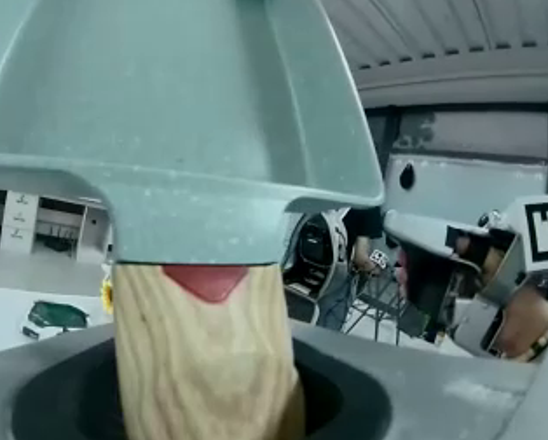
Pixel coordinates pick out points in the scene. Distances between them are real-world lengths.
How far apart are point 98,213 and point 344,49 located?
3449mm

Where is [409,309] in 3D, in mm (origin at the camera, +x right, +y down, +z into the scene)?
(1266, 834, 2427)

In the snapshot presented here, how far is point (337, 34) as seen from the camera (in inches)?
91.42

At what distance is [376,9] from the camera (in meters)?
1.858

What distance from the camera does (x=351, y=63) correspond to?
2.855 m

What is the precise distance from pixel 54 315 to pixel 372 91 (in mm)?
3390

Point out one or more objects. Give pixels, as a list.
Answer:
- pan (138, 74)

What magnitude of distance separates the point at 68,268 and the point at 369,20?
12.403 feet

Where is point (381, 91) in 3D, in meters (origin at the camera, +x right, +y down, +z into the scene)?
(1.281, -1.406, 2.827)

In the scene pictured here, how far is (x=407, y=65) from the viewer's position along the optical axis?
2.566 m

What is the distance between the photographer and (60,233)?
2.515 m

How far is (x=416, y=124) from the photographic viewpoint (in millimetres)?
2983

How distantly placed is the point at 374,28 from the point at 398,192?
176.3 cm

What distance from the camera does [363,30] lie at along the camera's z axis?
7.174 feet

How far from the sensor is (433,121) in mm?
2854
